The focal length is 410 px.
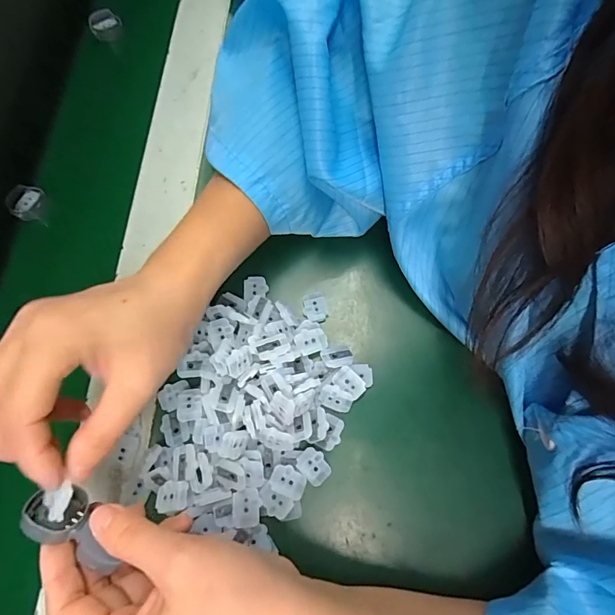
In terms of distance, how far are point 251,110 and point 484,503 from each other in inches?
11.13

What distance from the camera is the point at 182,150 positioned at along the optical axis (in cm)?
35.0

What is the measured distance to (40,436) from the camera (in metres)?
0.183

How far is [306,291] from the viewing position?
306mm

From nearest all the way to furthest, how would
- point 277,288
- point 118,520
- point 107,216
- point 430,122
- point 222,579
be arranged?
point 222,579 < point 118,520 < point 430,122 < point 277,288 < point 107,216

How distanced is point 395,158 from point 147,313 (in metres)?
0.162

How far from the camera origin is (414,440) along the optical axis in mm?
272

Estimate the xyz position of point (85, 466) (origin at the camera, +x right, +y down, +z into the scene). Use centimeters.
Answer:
(-10.6, 7.6, 20.1)

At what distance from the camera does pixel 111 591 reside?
214 millimetres

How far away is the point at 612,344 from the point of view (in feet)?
0.592

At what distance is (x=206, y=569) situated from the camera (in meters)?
0.184

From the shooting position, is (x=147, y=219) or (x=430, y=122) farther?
(x=147, y=219)

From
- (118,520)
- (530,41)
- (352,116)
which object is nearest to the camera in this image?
(530,41)

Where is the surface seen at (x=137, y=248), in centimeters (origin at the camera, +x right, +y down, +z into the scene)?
(-13.3, -4.6, 32.6)

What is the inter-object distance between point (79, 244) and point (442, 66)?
0.559 meters

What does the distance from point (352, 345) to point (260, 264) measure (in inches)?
3.57

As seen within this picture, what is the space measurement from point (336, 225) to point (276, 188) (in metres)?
0.070

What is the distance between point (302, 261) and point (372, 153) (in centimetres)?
9.3

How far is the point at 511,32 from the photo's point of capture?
0.625 ft

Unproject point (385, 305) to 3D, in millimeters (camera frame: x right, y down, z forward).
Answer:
(56, -2, 298)

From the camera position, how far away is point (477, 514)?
0.254 metres

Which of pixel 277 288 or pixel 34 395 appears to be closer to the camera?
pixel 34 395

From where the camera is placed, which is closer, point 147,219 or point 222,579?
point 222,579
